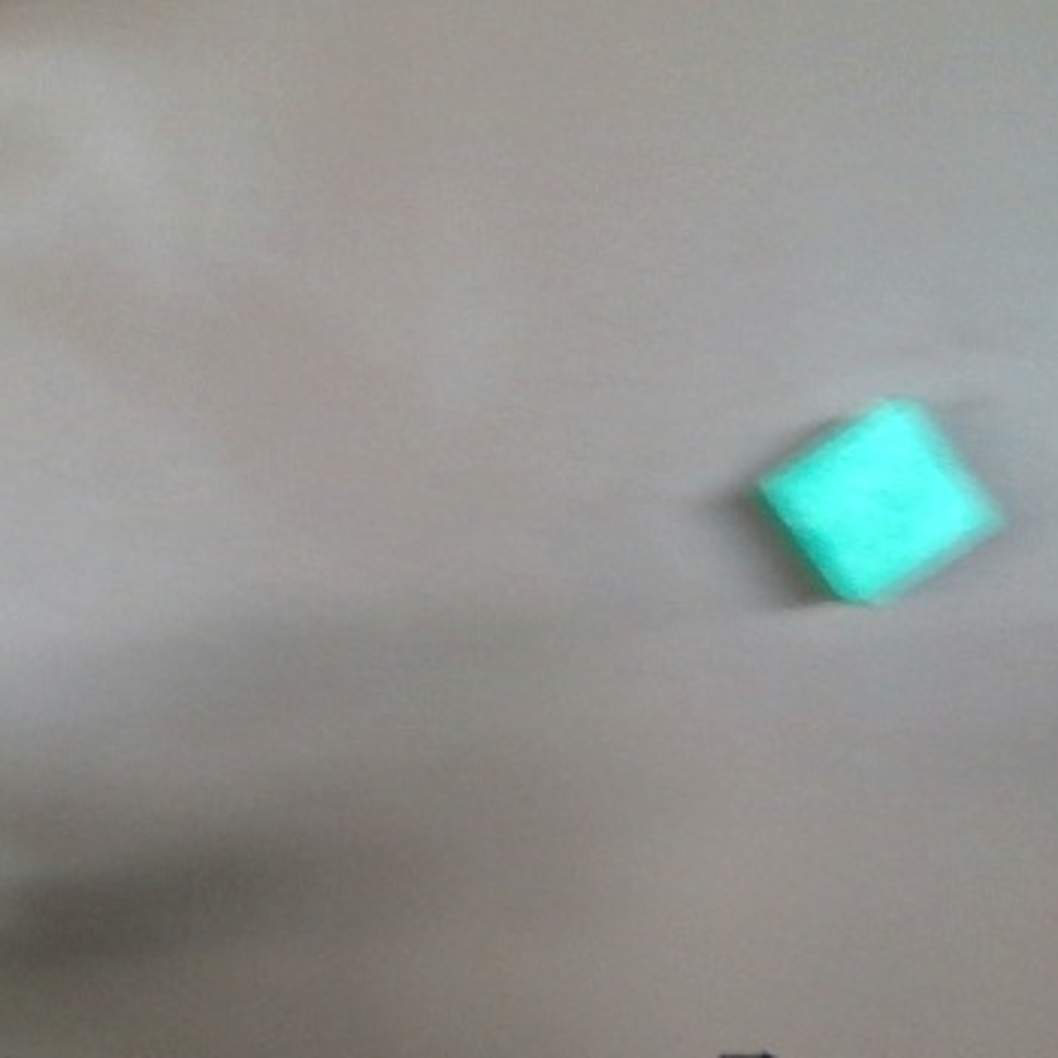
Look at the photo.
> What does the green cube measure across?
5.4 centimetres.
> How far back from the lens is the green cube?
36.7 centimetres.
